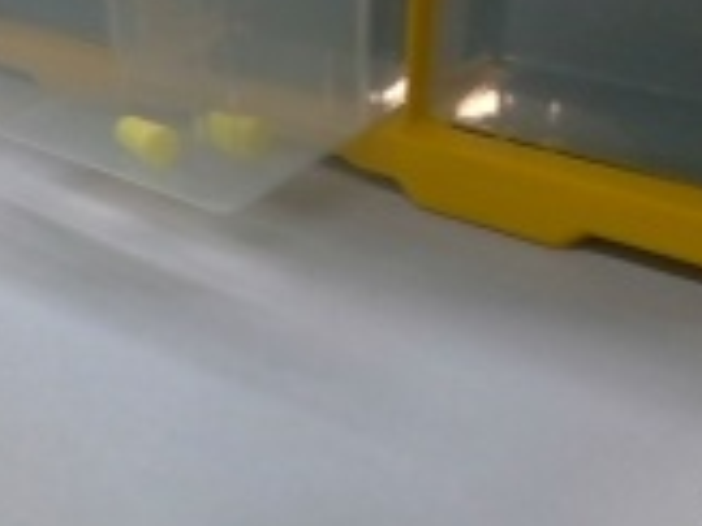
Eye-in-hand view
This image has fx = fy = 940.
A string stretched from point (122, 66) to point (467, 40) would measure 4.3 inches.
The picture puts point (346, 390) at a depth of 9.4 inches.
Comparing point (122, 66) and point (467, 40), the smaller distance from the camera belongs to point (122, 66).
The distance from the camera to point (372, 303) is 10.6 inches.
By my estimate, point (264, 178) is 10.7 inches from the camera.
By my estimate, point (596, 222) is 11.3 inches from the camera.
